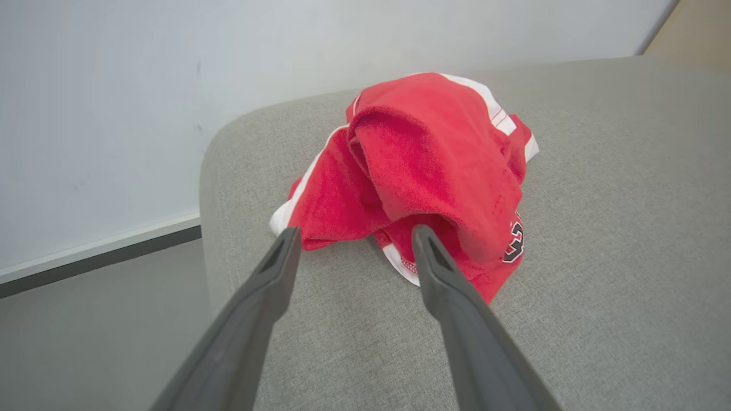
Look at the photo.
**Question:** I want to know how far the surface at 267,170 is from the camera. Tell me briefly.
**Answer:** Looks like 24.4 cm.

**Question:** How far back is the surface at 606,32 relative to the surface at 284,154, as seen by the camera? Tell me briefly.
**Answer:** The surface at 606,32 sits 44.2 cm further back.

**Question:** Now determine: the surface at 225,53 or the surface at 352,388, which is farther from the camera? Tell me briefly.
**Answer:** The more distant is the surface at 225,53.

